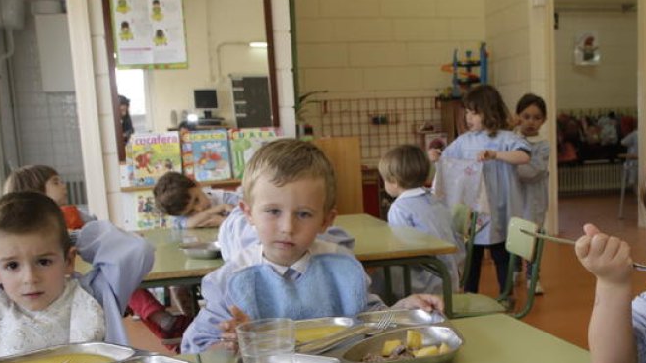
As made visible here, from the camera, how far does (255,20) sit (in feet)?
14.7

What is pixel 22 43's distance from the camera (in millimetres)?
7873

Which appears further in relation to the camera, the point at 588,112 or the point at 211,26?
the point at 588,112

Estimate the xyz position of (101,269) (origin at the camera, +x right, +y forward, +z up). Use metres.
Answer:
(-0.49, 1.72, -0.20)

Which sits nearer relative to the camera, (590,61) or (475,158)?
(475,158)

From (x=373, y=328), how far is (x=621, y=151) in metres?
9.19

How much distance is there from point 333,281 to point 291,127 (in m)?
2.97

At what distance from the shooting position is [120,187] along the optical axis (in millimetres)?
4423

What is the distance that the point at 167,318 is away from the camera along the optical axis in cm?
320

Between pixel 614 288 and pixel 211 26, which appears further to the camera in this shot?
pixel 211 26

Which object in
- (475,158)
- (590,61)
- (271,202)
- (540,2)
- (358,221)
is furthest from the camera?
(590,61)

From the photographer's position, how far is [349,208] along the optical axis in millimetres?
4557

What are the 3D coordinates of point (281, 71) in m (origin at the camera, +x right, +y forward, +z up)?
(-0.24, 4.53, 0.66)

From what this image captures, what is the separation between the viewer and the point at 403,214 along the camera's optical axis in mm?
3184

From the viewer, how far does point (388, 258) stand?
2.49m

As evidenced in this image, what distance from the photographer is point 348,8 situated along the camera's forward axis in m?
6.85

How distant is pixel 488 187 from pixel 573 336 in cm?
106

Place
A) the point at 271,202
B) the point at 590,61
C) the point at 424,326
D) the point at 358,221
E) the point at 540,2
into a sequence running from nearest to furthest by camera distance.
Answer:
the point at 424,326 < the point at 271,202 < the point at 358,221 < the point at 540,2 < the point at 590,61

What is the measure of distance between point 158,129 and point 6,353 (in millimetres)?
2982

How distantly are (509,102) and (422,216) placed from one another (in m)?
3.56

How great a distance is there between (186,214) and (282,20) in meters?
1.55

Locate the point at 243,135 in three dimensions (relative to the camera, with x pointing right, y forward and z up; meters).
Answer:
(-0.46, 4.49, 0.27)

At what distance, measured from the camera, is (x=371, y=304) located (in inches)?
67.0
